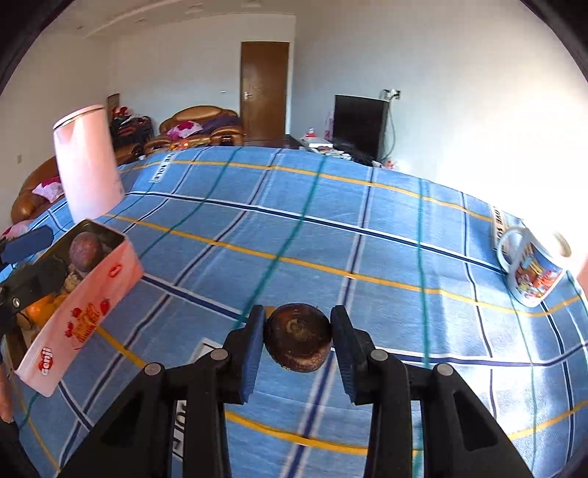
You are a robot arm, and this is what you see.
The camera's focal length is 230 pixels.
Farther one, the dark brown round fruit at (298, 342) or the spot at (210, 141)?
The spot at (210, 141).
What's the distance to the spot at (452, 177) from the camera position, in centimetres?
About 97.4 cm.
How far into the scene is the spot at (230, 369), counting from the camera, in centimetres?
About 7.2 cm.
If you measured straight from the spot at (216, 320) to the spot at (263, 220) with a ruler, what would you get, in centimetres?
About 15.2 cm.
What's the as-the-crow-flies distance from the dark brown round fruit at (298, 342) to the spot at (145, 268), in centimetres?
About 20.3 cm.
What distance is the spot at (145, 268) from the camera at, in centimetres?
About 21.2 cm.
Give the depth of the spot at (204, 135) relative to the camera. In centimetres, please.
About 274.4 cm.
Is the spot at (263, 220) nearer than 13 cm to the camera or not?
No.
